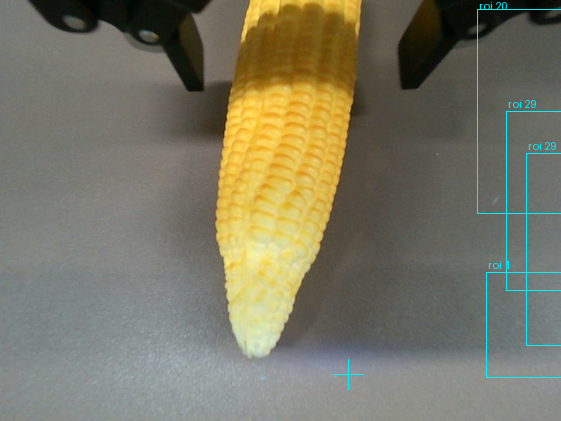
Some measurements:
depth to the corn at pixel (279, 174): 10.2 centimeters.
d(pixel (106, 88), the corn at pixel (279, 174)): 11.4 centimeters.
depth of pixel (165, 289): 13.2 centimeters.
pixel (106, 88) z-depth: 16.2 centimeters.
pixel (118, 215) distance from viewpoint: 14.1 centimeters.
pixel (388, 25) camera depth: 17.5 centimeters.
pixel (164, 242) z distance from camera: 13.8 centimeters.
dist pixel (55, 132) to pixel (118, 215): 5.4 centimeters.
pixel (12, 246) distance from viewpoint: 13.7 centimeters.
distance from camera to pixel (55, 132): 15.4 centimeters.
